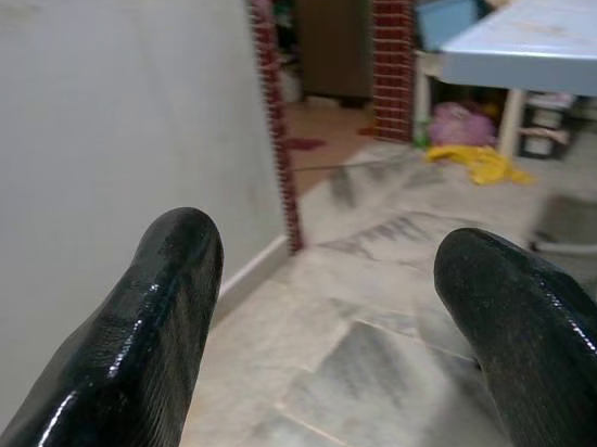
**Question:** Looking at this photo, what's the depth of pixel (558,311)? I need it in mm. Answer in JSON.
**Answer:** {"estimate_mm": 66}

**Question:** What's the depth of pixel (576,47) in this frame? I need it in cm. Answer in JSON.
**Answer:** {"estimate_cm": 49.4}

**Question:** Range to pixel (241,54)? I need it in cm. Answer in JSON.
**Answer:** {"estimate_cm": 106.9}

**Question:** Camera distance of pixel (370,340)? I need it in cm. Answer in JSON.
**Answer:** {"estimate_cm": 109.9}

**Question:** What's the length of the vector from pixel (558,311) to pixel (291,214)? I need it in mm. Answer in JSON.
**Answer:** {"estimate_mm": 1285}

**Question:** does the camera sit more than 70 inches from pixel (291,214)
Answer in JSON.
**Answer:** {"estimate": false}

